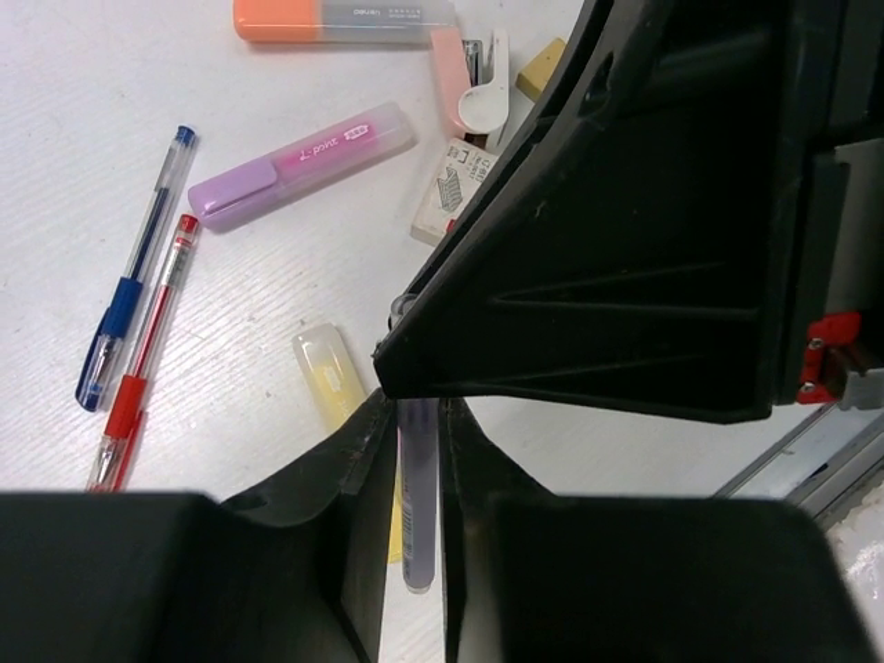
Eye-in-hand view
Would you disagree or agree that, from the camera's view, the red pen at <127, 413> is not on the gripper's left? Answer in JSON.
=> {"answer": "disagree"}
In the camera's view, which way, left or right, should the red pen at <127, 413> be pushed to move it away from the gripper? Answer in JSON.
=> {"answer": "left"}
